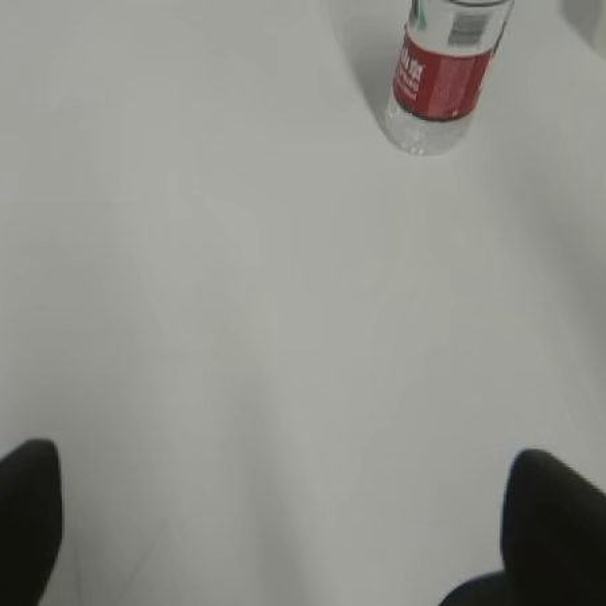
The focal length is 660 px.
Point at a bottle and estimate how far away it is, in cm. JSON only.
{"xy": [453, 37], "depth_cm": 40.6}
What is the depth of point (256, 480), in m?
0.362
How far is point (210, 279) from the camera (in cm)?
43.8
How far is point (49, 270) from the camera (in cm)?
44.3
